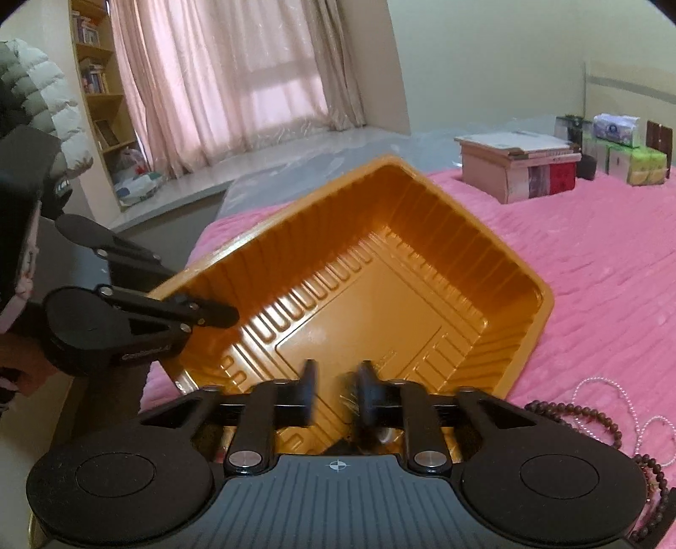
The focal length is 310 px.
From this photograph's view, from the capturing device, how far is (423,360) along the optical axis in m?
0.256

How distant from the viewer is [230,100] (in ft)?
5.238

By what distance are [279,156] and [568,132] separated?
1.212 meters

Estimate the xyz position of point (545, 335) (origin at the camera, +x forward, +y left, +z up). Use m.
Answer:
(0.257, -0.199, -0.040)

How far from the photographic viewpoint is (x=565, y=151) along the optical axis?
471mm

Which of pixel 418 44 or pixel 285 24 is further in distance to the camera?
pixel 285 24

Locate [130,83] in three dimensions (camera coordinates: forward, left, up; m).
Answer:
(1.318, 1.292, 1.310)

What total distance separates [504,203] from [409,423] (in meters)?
0.554

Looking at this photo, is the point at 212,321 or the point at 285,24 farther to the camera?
the point at 285,24

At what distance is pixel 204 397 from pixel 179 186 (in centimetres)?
163.4

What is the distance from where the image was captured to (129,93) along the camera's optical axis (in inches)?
53.15

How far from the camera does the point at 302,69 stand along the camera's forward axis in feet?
5.266

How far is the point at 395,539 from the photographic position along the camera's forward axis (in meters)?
0.038

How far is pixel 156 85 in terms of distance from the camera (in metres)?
1.375

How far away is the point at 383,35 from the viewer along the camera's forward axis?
1.048m

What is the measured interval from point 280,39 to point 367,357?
2.043 m

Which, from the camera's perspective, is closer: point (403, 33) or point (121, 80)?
point (403, 33)
